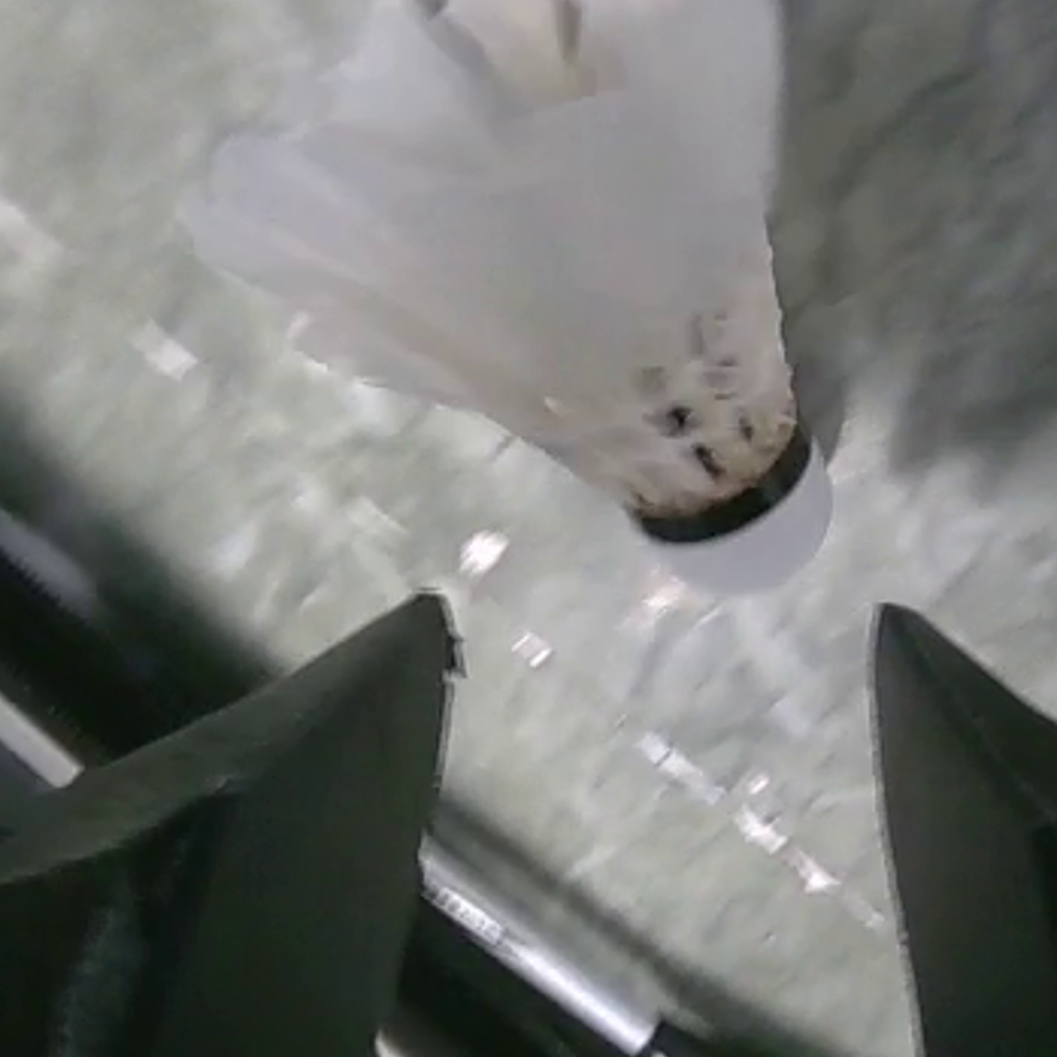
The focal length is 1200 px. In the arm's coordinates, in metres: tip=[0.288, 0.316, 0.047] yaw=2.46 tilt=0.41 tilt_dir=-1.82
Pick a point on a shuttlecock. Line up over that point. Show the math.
Shuttlecock: at (628, 89)
Going straight down, the gripper lands at: (681, 564)
Offset right in the picture ≈ -0.008 m
Offset up in the picture ≈ 0.061 m
Picture right, in the arm's axes = (cos(yaw), sin(yaw)) = (cos(2.46), sin(2.46)) = (-0.777, 0.630)
Picture up, in the arm's axes = (-sin(yaw), cos(yaw)) = (-0.630, -0.777)
Move = offset right * picture right + offset up * picture up = -0.008 * (-0.777, 0.630) + 0.061 * (-0.630, -0.777) = (-0.032, -0.052) m
Goal = tip + move = (0.288, 0.316) + (-0.032, -0.052) = (0.256, 0.264) m
Length of the move = sqrt((-0.032)^2 + (-0.052)^2) = 0.061 m
Lined up to begin with (within 0.02 m)? 0.061 >= 0.02, so no
